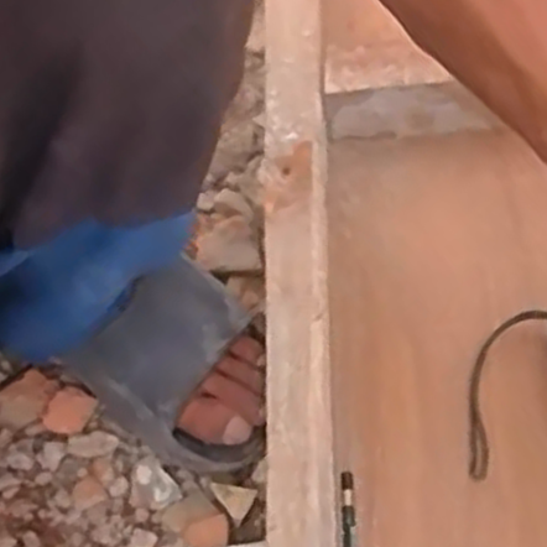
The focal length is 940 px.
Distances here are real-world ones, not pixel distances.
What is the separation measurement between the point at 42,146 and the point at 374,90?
341mm

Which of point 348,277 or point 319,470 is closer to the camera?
point 319,470

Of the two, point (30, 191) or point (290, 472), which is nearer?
point (30, 191)

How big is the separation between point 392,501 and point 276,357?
0.110 m

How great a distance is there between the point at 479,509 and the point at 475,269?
15.5 centimetres

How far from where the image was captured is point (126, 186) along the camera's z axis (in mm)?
345

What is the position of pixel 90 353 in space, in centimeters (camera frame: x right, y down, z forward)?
(-11.3, 5.0, 58.2)

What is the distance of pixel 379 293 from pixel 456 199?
0.273ft

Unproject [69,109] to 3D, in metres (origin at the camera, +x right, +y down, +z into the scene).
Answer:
(-0.059, -0.047, 0.281)

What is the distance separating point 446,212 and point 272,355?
166 millimetres

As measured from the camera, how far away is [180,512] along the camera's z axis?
606 millimetres

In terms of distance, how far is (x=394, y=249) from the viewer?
61.4 centimetres

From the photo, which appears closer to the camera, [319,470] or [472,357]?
[319,470]

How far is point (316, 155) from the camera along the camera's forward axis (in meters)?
0.589

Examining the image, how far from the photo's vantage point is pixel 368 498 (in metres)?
0.543

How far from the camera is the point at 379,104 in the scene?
0.618m

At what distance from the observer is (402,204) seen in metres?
0.626

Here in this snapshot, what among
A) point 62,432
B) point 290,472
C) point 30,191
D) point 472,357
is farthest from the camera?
point 62,432

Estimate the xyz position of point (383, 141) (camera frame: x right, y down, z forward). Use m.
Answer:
(0.075, -0.090, 0.647)

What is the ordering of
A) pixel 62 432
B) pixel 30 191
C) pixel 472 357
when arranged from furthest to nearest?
pixel 62 432
pixel 472 357
pixel 30 191

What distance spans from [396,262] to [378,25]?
0.189 metres

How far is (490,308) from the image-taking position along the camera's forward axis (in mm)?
583

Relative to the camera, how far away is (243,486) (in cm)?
61.1
